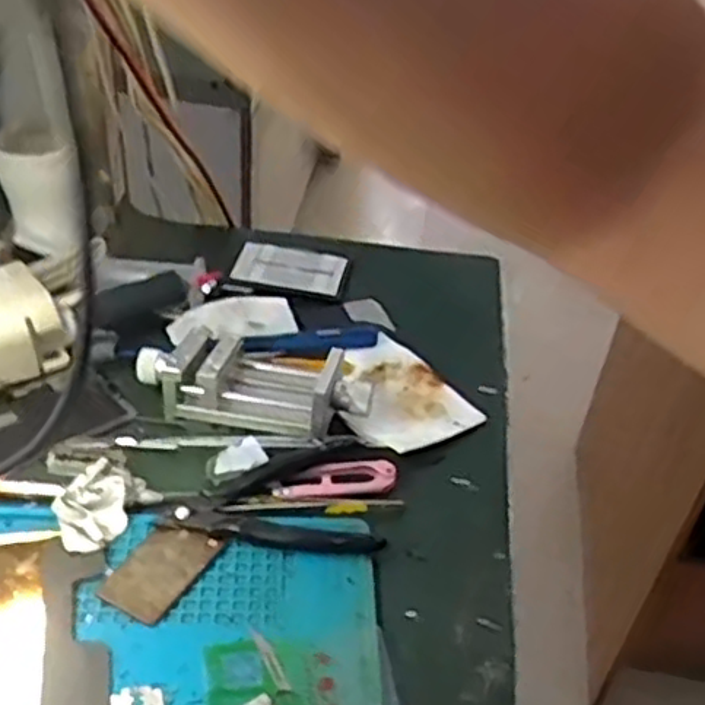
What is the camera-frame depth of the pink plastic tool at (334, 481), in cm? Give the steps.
Edge pixels: (272, 488), (398, 476)
Physical span across the view ≈ 7.1 cm
Apparent span = sqrt((398 - 272)^2 + (488 - 476)^2) = 127 px
Focal length ≈ 870 px
Distance from the camera = focal length * physical span / apparent span = 870 * 7.1 / 127 = 48.6 cm
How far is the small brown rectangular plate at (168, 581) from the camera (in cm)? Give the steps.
Edge pixels: (194, 531), (122, 612)
Physical span across the view ≈ 5.5 cm
Apparent span = sqrt((194 - 122)^2 + (612 - 531)^2) = 108 px
Distance from the camera = focal length * physical span / apparent span = 870 * 5.5 / 108 = 44.3 cm
